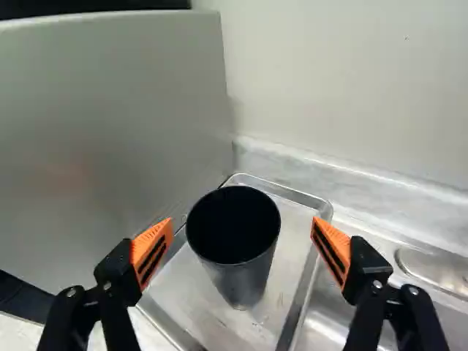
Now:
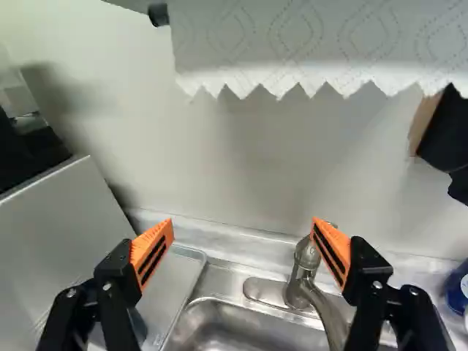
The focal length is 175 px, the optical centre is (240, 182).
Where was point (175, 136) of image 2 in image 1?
out of view
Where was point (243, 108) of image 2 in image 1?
out of view
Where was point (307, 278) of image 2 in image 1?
out of view
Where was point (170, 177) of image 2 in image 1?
[311, 76]
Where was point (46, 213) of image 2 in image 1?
[162, 79]
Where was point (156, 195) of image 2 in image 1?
[271, 112]
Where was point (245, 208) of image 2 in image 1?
[433, 138]
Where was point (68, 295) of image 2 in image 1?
on the gripper
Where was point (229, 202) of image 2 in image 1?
[407, 125]
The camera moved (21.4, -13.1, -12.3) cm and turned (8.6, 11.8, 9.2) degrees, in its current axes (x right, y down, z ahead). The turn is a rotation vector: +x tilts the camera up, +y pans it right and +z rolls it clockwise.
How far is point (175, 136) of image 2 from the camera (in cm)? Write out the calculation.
In image 1: out of view, so can't triangulate
Depth ≈ 38.6 cm
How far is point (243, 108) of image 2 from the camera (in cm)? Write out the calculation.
In image 1: out of view, so can't triangulate
Depth ≈ 31.6 cm
